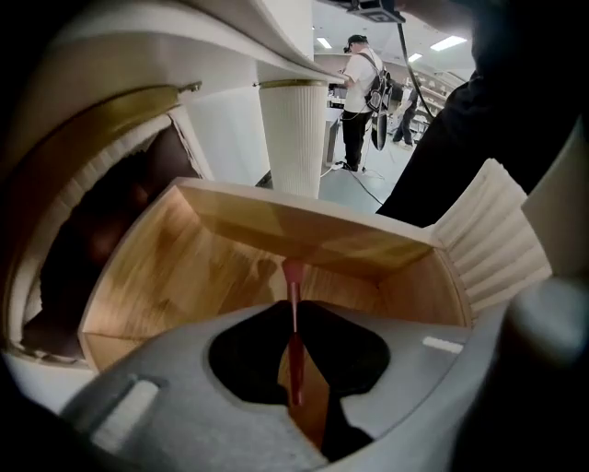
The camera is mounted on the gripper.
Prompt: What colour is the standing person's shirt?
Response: The standing person's shirt is white.

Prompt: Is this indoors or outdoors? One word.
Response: Indoors

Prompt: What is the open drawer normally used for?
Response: Storing small items

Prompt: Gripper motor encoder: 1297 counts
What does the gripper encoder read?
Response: The gripper motor encoder reads 1297 counts.

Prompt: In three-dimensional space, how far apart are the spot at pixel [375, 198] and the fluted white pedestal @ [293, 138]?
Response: 0.792 m

